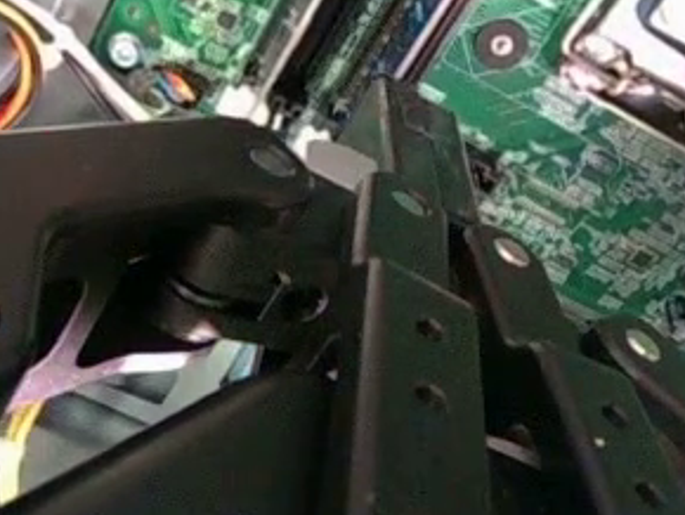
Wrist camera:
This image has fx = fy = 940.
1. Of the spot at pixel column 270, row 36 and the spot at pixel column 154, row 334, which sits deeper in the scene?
The spot at pixel column 270, row 36
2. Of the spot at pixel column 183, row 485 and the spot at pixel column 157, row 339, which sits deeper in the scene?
The spot at pixel column 157, row 339
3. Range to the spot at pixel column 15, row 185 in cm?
9.1 cm
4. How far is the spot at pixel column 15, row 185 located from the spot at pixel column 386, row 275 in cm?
3.9 cm
